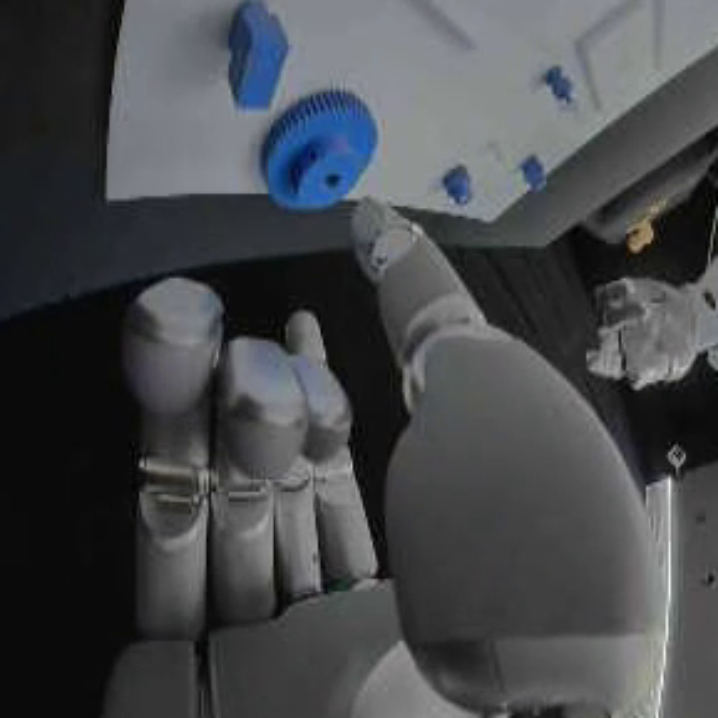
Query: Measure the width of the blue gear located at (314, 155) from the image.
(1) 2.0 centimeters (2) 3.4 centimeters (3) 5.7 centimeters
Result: 3
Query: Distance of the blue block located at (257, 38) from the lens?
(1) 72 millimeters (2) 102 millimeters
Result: 1
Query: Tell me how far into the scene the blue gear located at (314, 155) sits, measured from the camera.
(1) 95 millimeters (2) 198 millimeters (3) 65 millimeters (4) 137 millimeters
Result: 4
